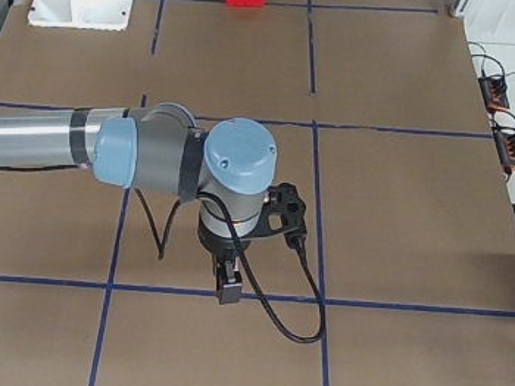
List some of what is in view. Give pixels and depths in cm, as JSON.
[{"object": "brown paper mat", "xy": [87, 344], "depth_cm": 96.5}]
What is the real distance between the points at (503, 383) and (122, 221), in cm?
74.3
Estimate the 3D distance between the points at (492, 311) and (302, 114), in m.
0.547
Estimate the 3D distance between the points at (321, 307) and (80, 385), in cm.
44.6
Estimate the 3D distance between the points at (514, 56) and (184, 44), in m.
0.909
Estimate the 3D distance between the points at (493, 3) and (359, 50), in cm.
56.0
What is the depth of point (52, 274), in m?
1.034
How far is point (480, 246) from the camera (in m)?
1.066
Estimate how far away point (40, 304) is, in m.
1.004
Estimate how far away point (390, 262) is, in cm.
105.3
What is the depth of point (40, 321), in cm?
98.5
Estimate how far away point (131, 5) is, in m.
1.449
